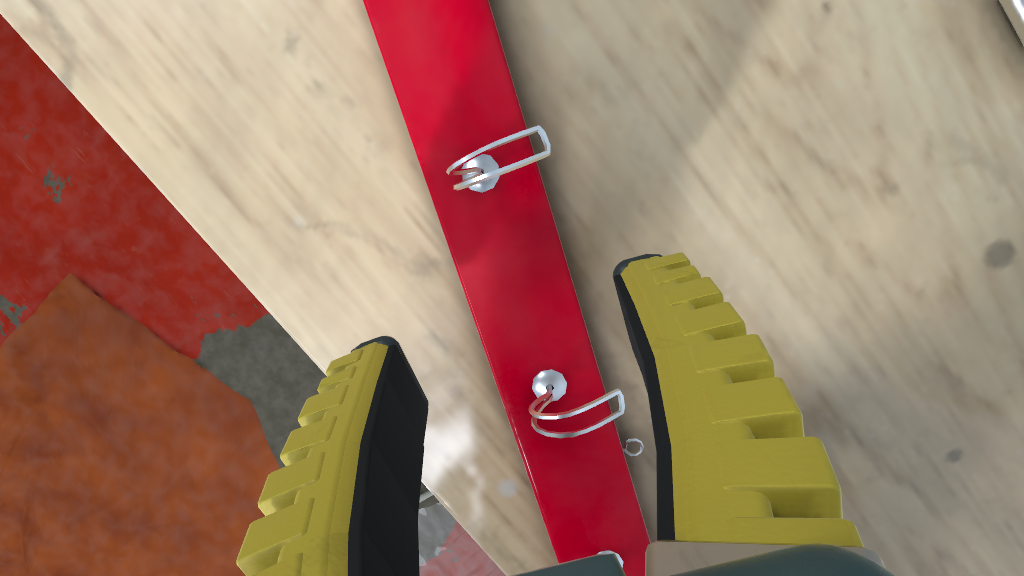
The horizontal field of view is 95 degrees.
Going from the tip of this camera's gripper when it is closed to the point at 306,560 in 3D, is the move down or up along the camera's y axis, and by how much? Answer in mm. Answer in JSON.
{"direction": "down", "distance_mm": 25}

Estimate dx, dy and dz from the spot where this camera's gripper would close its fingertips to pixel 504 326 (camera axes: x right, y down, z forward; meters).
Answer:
(-0.004, -0.001, 0.058)

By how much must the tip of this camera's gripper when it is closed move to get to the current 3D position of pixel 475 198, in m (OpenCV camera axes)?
(-0.015, -0.053, 0.047)

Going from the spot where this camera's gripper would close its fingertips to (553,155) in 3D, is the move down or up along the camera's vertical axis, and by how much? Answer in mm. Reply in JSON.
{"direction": "up", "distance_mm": 73}

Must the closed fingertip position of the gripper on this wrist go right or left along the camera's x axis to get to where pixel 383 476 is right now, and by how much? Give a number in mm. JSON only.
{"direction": "left", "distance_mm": 28}

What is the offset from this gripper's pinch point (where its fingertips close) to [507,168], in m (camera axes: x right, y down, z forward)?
(-0.002, -0.055, 0.011)

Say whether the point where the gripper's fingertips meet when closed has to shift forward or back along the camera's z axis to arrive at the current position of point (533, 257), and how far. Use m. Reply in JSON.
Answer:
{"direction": "forward", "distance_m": 0.051}

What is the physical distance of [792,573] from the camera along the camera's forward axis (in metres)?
0.041

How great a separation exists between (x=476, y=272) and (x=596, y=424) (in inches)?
2.94

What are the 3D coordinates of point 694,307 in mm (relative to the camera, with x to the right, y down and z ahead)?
(39, 4, 102)

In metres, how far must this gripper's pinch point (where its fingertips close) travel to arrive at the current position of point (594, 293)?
0.082

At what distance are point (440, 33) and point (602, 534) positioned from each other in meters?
0.221

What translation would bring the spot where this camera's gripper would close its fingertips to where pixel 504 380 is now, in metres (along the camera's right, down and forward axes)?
(-0.004, 0.022, 0.063)

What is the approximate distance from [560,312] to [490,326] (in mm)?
30

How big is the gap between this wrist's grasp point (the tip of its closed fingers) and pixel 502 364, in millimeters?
64

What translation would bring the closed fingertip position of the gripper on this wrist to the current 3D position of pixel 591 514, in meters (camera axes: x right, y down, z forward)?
(0.035, 0.085, 0.076)

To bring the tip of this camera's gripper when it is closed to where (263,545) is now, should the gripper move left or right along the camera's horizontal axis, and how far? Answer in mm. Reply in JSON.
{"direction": "left", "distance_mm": 42}

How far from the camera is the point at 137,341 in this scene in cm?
116.6

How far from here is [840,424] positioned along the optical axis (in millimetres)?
220

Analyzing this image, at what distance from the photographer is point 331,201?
20.7 centimetres
